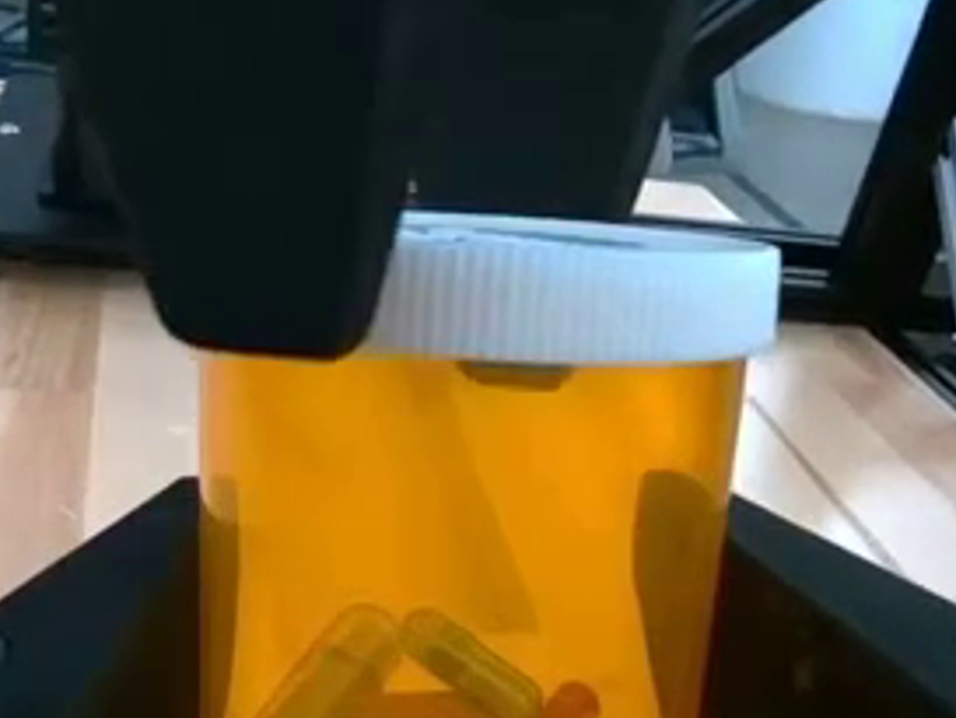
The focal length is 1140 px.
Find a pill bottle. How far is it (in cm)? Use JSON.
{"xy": [467, 618], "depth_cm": 7.6}
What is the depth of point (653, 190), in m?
0.669
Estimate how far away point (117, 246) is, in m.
0.464
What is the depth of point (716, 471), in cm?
8.1
